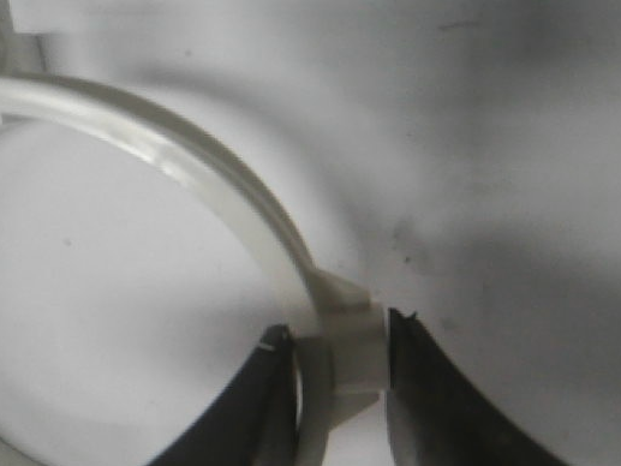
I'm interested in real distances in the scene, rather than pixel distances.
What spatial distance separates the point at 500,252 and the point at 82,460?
0.134 m

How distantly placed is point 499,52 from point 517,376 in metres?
0.083

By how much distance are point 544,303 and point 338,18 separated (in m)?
0.087

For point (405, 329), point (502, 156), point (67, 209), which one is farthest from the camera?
point (67, 209)

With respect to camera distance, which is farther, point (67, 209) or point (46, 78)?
point (67, 209)

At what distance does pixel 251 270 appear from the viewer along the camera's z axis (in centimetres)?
16.0

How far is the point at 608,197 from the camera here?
140 millimetres

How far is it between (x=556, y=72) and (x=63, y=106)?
0.348ft

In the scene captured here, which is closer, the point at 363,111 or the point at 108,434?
the point at 363,111

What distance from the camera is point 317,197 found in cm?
15.1

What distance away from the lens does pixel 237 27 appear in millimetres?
144

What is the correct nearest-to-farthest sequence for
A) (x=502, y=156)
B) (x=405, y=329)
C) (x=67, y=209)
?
(x=405, y=329) < (x=502, y=156) < (x=67, y=209)

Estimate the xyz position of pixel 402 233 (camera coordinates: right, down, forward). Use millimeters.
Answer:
(24, 0, 150)

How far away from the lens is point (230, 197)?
4.20 inches

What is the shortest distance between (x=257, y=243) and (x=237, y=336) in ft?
0.207

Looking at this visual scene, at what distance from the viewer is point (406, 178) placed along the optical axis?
0.147 metres

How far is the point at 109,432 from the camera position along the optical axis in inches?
7.02

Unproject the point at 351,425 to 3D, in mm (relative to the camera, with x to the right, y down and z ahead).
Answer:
(11, 53, 167)

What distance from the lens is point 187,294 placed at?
164mm

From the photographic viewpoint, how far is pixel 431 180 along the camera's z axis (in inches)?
5.74

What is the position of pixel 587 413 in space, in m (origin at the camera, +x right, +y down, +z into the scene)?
(0.072, 0.047, 0.155)

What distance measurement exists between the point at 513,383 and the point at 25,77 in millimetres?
133
